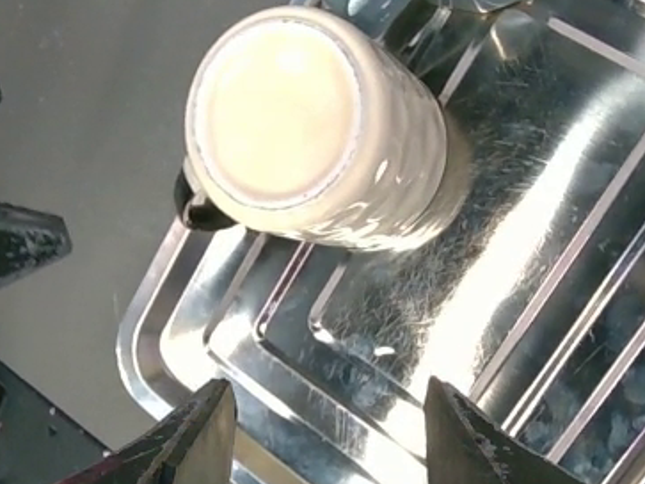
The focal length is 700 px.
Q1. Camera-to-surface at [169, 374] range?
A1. Approximately 37.1 centimeters.

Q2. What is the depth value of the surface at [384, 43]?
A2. Approximately 33.5 centimeters.

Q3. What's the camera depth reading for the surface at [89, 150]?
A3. Approximately 39.7 centimeters.

